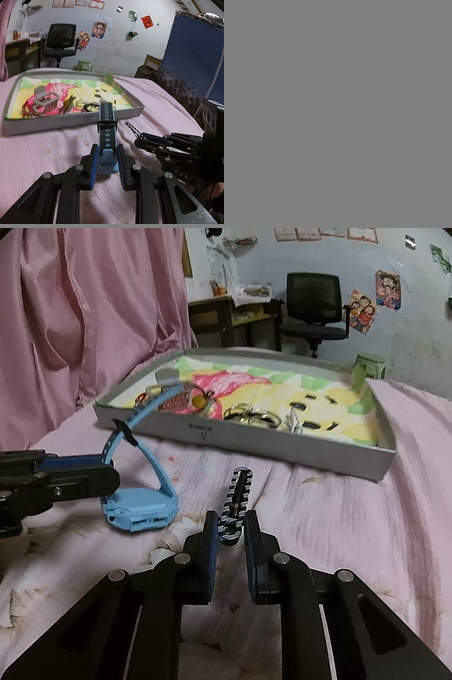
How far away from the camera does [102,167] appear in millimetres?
113

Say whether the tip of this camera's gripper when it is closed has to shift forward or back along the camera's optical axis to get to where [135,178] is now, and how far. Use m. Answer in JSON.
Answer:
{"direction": "back", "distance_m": 0.061}

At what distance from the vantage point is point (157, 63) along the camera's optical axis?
1.423 meters

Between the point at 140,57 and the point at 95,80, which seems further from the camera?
the point at 140,57

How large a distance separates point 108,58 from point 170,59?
1372 millimetres

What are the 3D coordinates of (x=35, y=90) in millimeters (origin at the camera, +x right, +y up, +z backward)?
(-154, 46, -173)

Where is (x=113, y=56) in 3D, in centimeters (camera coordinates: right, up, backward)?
(5.0, 123.0, -211.6)

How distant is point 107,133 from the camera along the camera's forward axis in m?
0.125

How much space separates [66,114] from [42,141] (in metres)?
0.063

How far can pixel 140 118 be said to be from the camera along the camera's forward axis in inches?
12.15

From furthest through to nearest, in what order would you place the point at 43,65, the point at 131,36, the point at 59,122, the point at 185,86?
1. the point at 131,36
2. the point at 43,65
3. the point at 185,86
4. the point at 59,122

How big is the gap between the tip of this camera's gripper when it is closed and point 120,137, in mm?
93

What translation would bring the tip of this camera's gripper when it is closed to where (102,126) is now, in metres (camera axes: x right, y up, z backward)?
(-0.006, 0.027, -0.003)

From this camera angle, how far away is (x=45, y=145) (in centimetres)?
14.0

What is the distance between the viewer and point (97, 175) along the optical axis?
13.3cm

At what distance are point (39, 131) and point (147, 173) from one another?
0.593ft

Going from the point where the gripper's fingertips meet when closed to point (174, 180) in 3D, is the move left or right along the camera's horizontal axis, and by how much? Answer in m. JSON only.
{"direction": "right", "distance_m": 0.051}

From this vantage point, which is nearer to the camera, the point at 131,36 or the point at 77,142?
the point at 77,142

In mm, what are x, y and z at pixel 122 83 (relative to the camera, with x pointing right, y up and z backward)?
(56, 147, -530)

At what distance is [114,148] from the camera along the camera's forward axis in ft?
0.366

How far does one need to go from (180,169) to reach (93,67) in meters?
2.285

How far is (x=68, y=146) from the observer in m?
0.158

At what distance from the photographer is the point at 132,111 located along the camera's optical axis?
275mm

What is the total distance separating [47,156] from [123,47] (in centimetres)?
247.6

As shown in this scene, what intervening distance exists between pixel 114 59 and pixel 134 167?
2425 millimetres

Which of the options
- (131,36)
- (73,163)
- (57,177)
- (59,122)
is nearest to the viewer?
(57,177)

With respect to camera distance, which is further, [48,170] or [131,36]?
[131,36]
